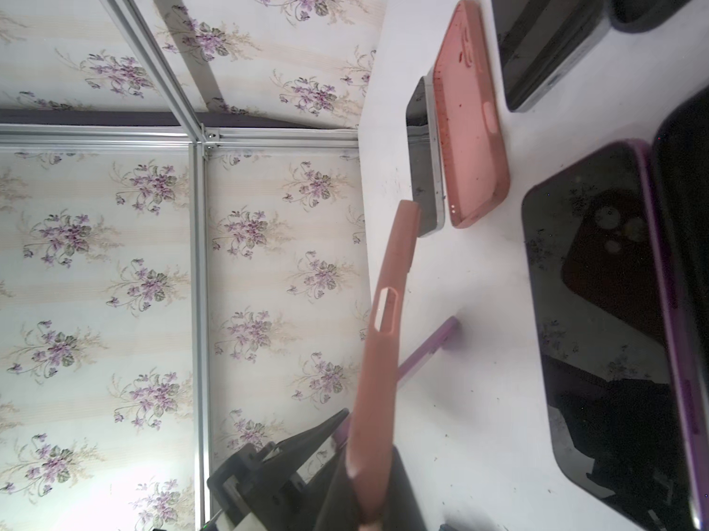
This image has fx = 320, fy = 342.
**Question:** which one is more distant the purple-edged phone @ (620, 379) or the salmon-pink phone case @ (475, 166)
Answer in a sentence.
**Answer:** Between the purple-edged phone @ (620, 379) and the salmon-pink phone case @ (475, 166), the object deeper in the scene is the salmon-pink phone case.

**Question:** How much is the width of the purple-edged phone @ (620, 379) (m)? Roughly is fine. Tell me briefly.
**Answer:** The true width of the purple-edged phone @ (620, 379) is 0.07 m.

